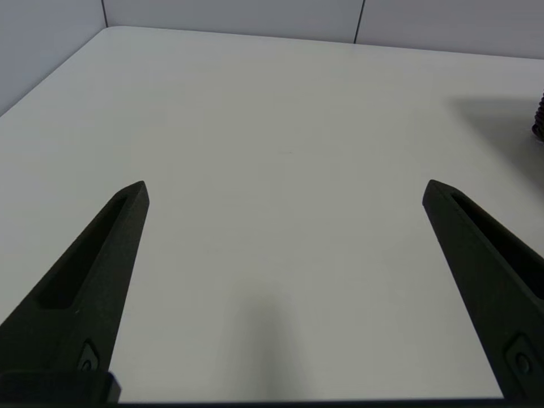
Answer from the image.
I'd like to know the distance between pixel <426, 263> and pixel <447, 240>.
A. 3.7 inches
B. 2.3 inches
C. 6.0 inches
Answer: C
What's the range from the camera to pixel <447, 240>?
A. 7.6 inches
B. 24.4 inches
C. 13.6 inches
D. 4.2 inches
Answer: D
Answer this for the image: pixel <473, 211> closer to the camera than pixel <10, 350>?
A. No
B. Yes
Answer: A
